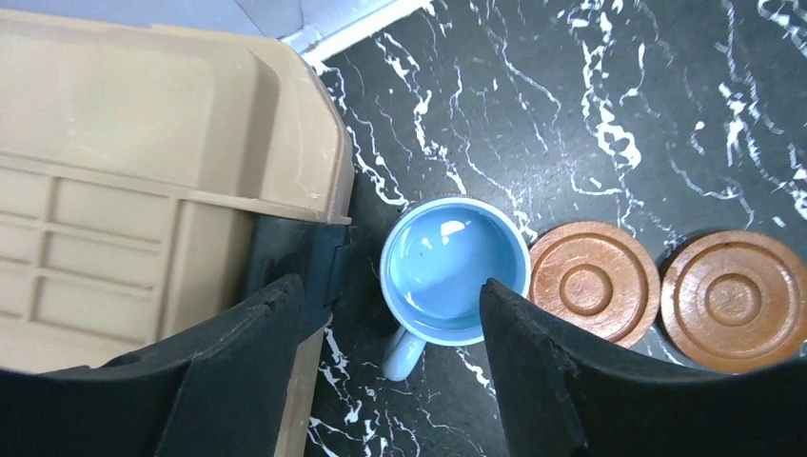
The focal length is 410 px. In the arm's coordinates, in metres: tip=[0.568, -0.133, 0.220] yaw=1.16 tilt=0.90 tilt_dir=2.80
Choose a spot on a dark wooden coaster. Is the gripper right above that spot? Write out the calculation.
Dark wooden coaster: at (595, 285)
Spot straight below the gripper: (409, 263)
Gap right in the picture ≈ 0.144 m
Gap up in the picture ≈ -0.020 m
Picture right, in the arm's axes = (cos(yaw), sin(yaw)) = (cos(1.16), sin(1.16)) = (0.399, 0.917)
Picture up, in the arm's axes = (-sin(yaw), cos(yaw)) = (-0.917, 0.399)
Move = gap right × picture right + gap up × picture up = 0.144 × (0.399, 0.917) + (-0.020) × (-0.917, 0.399) = (0.076, 0.124) m
New position = tip + move = (0.568, -0.133) + (0.076, 0.124) = (0.644, -0.009) m
Length of the move = √(0.076² + 0.124²) = 0.145 m
Lined up (within 0.02 m)? 0.145 ≥ 0.02, so no
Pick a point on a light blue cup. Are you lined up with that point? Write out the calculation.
Light blue cup: at (455, 245)
Spot straight below the gripper: (409, 263)
Gap right in the picture ≈ 0.031 m
Gap up in the picture ≈ 0.012 m
Picture right, in the arm's axes = (cos(yaw), sin(yaw)) = (cos(1.16), sin(1.16)) = (0.399, 0.917)
Picture up, in the arm's axes = (-sin(yaw), cos(yaw)) = (-0.917, 0.399)
Move = gap right × picture right + gap up × picture up = 0.031 × (0.399, 0.917) + 0.012 × (-0.917, 0.399) = (0.001, 0.033) m
New position = tip + move = (0.568, -0.133) + (0.001, 0.033) = (0.569, -0.100) m
Length of the move = √(0.001² + 0.033²) = 0.033 m
Lined up (within 0.02 m)? 0.033 ≥ 0.02, so no
